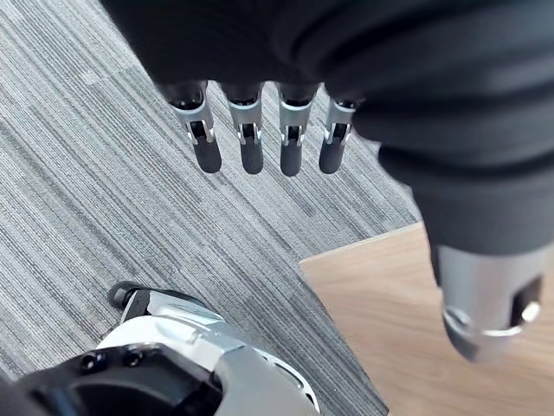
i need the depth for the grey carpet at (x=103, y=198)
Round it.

54 cm

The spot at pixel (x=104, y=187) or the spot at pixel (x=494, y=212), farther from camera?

the spot at pixel (x=104, y=187)

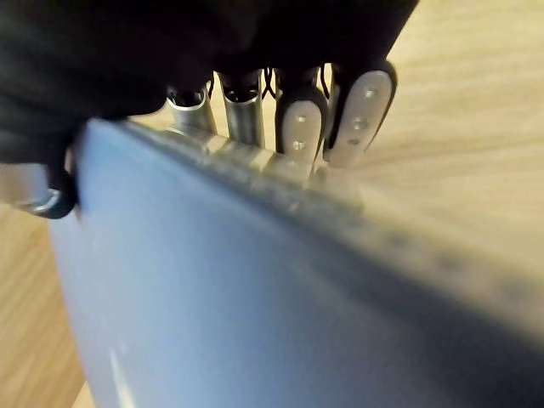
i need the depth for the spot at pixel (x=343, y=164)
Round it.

11 cm

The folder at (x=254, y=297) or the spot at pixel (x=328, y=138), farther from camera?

the spot at pixel (x=328, y=138)

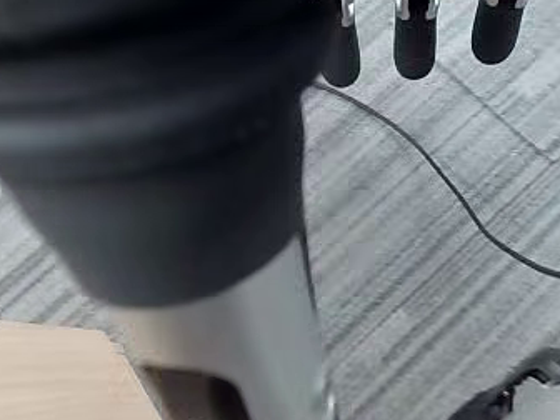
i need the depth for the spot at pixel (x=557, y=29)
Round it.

60 cm

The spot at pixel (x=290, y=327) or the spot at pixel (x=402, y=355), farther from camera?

the spot at pixel (x=402, y=355)

